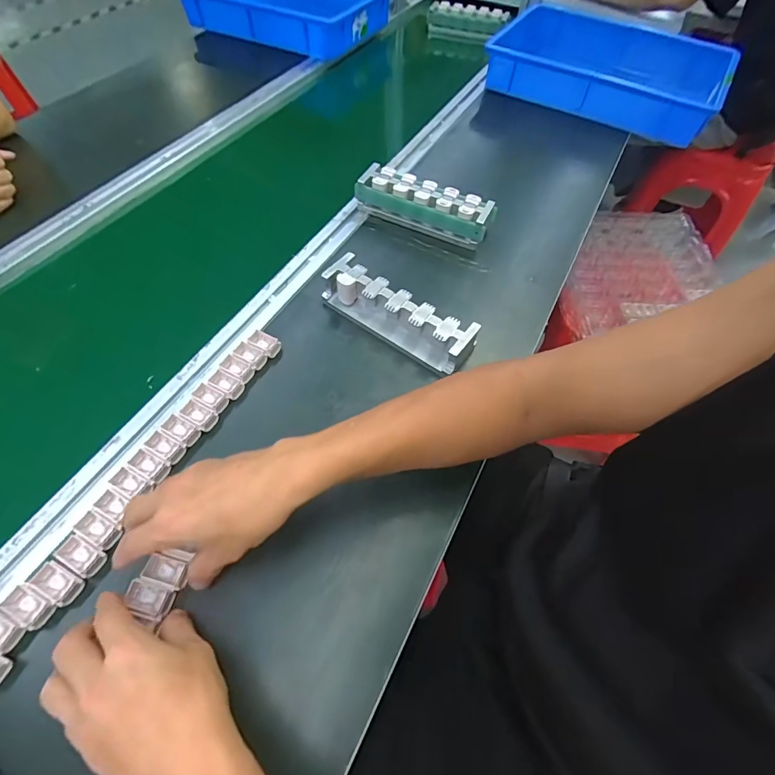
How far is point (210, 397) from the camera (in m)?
0.434
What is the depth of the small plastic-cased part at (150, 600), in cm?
33.8
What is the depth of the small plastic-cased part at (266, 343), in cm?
48.3
